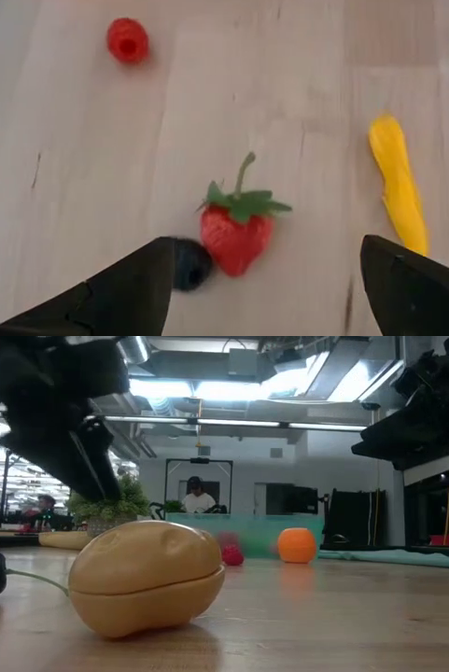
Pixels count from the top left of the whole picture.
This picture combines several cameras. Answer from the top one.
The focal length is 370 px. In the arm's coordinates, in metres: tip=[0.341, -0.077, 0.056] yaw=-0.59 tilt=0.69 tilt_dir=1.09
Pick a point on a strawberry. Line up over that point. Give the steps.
Strawberry: at (235, 226)
Where the gripper would land: (261, 280)
Offset right in the image ≈ -0.010 m
Offset up in the image ≈ 0.019 m
Image right, in the arm's axes = (cos(yaw), sin(yaw)) = (cos(-0.59), sin(-0.59)) = (0.831, -0.556)
Image up, in the arm's axes = (-sin(yaw), cos(yaw)) = (0.556, 0.831)
Move = offset right * image right + offset up * image up = -0.010 * (0.831, -0.556) + 0.019 * (0.556, 0.831) = (0.002, 0.021) m
New position = tip + move = (0.341, -0.077) + (0.002, 0.021) = (0.343, -0.056) m
Length of the move = sqrt(0.002^2 + 0.021^2) = 0.021 m
Lined up to begin with (within 0.02 m)? 0.021 >= 0.02, so no
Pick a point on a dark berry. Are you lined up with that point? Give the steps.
Dark berry: at (190, 263)
Where the gripper would land: (261, 280)
Offset right in the image ≈ -0.030 m
Offset up in the image ≈ 0.005 m
Image right, in the arm's axes = (cos(yaw), sin(yaw)) = (cos(-0.59), sin(-0.59)) = (0.831, -0.556)
Image up, in the arm's axes = (-sin(yaw), cos(yaw)) = (0.556, 0.831)
Move = offset right * image right + offset up * image up = -0.030 * (0.831, -0.556) + 0.005 * (0.556, 0.831) = (-0.022, 0.021) m
New position = tip + move = (0.341, -0.077) + (-0.022, 0.021) = (0.319, -0.056) m
Length of the move = sqrt((-0.022)^2 + 0.021^2) = 0.030 m
Lined up (within 0.02 m)? 0.030 >= 0.02, so no
